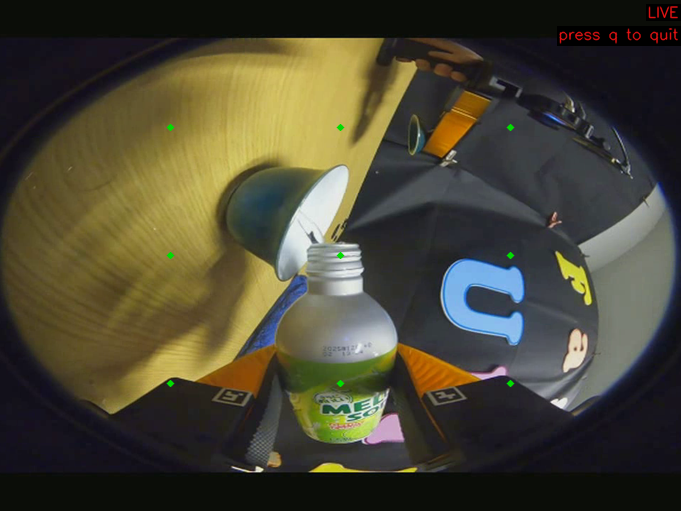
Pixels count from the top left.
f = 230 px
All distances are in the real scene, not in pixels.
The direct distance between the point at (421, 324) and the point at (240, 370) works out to 21 inches.
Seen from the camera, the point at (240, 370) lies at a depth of 4 inches.
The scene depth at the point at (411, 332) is 22 inches.
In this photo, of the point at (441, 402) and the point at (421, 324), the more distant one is the point at (421, 324).
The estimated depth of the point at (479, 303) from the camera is 20 inches.
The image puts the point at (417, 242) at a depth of 22 inches.
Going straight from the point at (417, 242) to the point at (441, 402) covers 21 inches.
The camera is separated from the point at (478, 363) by 18 inches.
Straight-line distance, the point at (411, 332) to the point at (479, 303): 8 inches.
